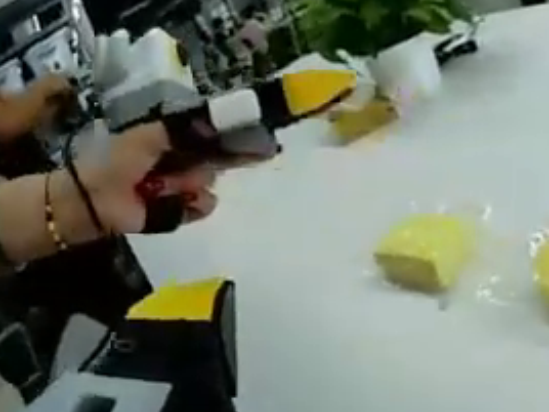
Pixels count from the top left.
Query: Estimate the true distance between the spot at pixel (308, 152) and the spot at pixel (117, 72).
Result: 65.4 cm
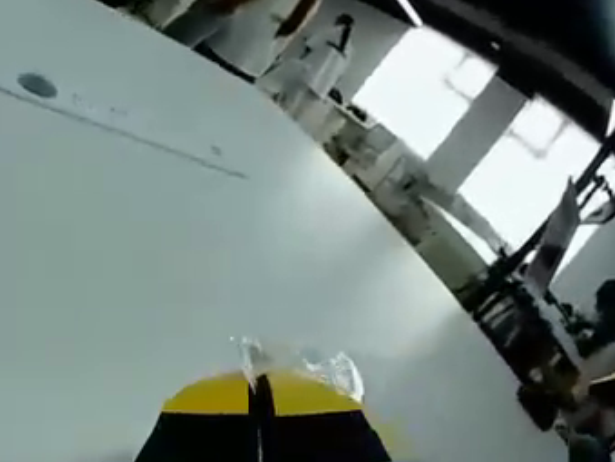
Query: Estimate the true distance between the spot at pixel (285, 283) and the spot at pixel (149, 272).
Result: 12.8 cm
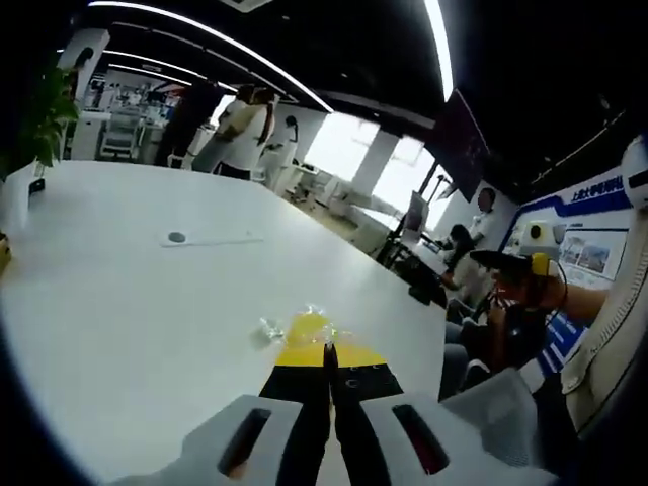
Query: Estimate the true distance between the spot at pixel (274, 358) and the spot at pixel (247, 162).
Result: 192.3 cm
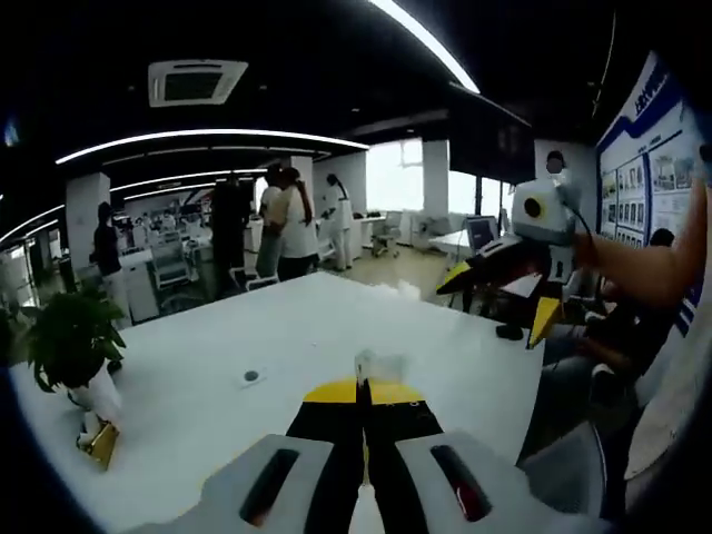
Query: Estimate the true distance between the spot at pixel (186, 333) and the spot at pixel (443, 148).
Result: 545.9 cm
